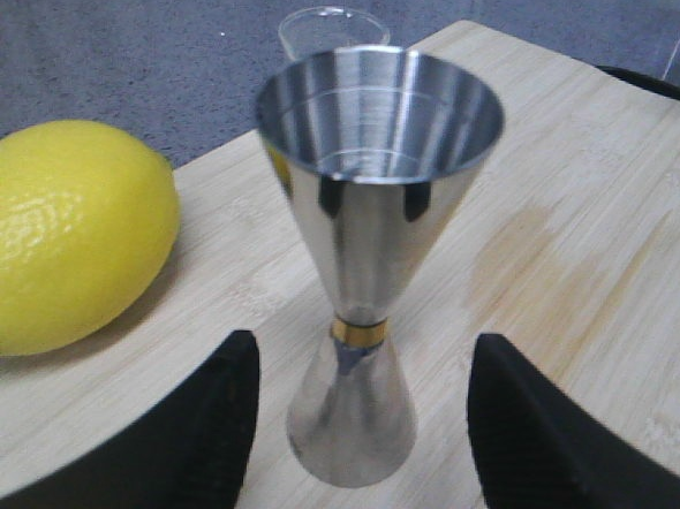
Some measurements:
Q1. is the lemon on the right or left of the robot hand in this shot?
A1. left

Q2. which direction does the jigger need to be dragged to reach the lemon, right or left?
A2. left

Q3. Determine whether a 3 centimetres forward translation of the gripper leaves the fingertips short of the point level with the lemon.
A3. Yes.

